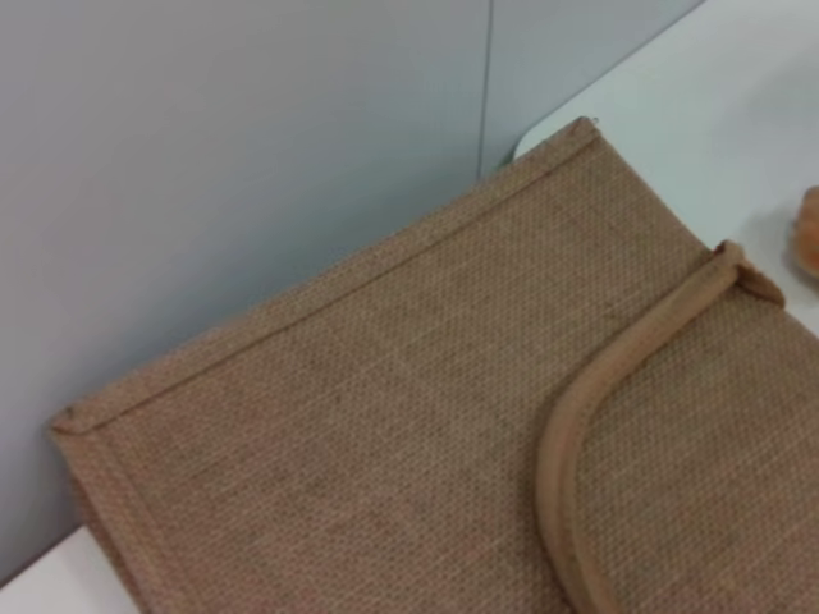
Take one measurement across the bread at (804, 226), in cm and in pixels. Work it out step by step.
Real span ≈ 3.3 cm
Endpoints: (804, 196), (804, 270)
Apparent span = 270 − 196 = 74 px
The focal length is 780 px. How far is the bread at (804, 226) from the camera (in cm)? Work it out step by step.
Depth = focal length × real span ÷ apparent span = 780 × 3.3 ÷ 74 = 34.8 cm
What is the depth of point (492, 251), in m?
0.311
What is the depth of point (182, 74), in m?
0.241
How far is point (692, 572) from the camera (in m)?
0.251
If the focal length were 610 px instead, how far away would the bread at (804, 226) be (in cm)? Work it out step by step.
Depth = focal length × real span ÷ apparent span = 610 × 3.3 ÷ 74 = 27.2 cm
